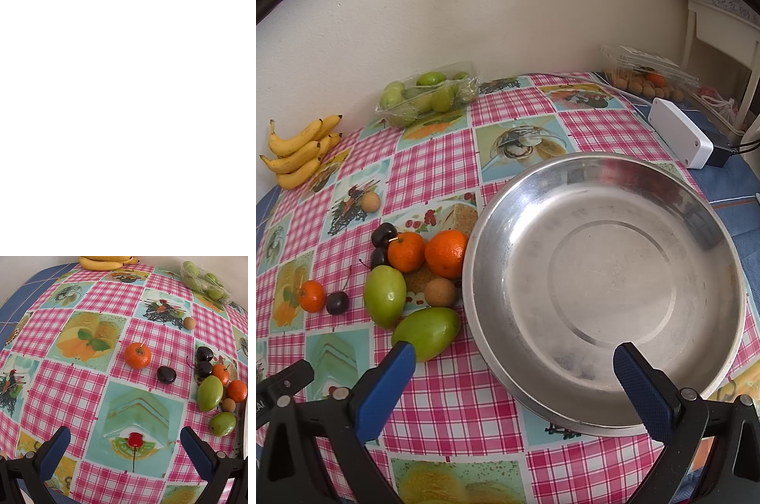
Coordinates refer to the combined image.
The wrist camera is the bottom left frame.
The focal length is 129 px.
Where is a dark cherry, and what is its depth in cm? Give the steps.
Pixel: (165, 374)
Endpoints: (156, 371), (175, 378)
Apparent size = sqrt((175 - 156)**2 + (378 - 371)**2) = 20 px
True size ~ 2.8 cm
Distance from the camera = focal length * true size / apparent size = 129 * 2.8 / 20 = 18.1 cm
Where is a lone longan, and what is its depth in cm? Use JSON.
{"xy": [189, 323], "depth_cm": 19.5}
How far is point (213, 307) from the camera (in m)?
0.236
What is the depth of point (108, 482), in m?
0.144
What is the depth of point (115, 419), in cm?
16.9
